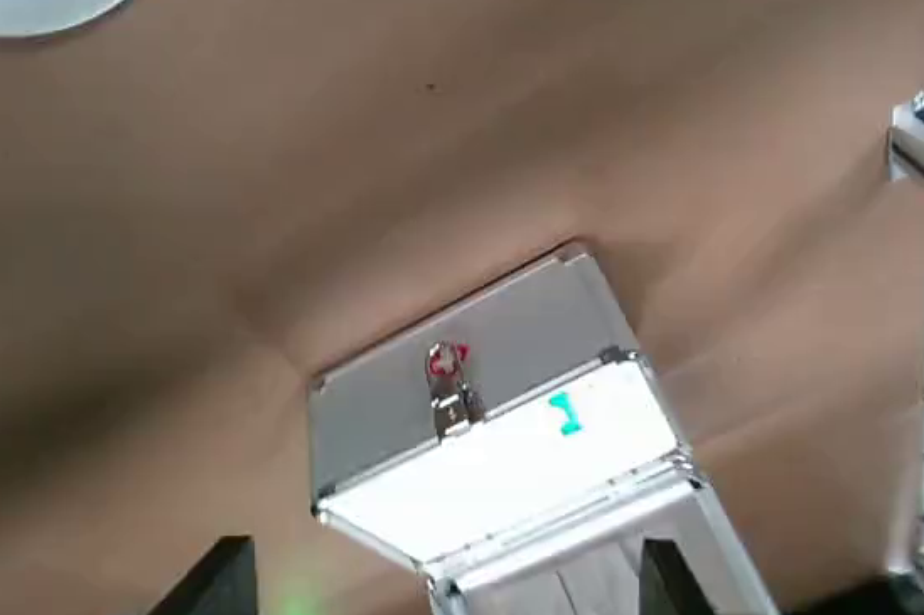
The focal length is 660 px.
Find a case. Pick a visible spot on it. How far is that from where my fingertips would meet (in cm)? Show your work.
Where the fingertips would meet: pixel (452, 548), depth ≈ 15.6 cm
Case: pixel (501, 449), depth ≈ 45.0 cm
Ahead = object depth - fingertip depth = 45.0 - 15.6 = 29.4 cm
Right of the fingertips ≈ 1.8 cm
Down from the fingertips ≈ 2.7 cm
Distance = sqrt(ahead^2 + right^2 + down^2) = sqrt(29.4^2 + 1.8^2 + 2.7^2) = 29.6 cm
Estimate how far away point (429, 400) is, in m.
0.45
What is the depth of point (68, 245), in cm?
39.2
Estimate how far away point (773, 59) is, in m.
0.41
